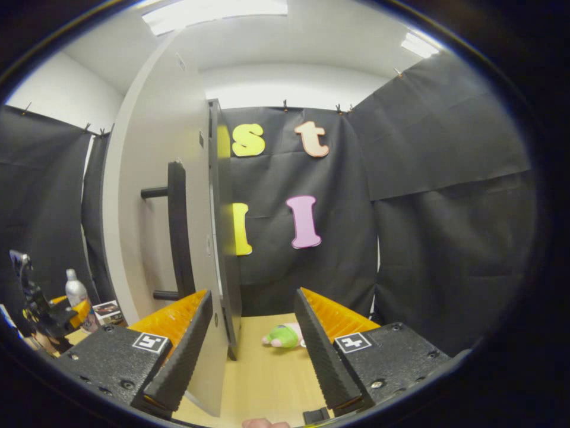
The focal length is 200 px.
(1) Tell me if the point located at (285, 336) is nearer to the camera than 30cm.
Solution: no
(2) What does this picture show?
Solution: It shows a wide-angle view past a gripper's two jaws towards an open door and black cloth walls with colourful letters on them.
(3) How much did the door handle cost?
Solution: Can't tell from the photo.
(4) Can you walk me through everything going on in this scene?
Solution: A two-jawed gripper with orange and black fingers is in front of an open pale door with a black handle. Behind it, black cloth covers the walls, with colourful letter shapes attached to the back one. A green, white and pink item lies on the light wooden surface below.
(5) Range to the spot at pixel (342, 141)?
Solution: ~98.5cm
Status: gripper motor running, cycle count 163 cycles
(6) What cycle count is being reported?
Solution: 163 cycles
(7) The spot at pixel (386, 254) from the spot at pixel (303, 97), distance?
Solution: ~115.9cm
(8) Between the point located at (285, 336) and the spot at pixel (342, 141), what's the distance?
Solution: ~107.9cm
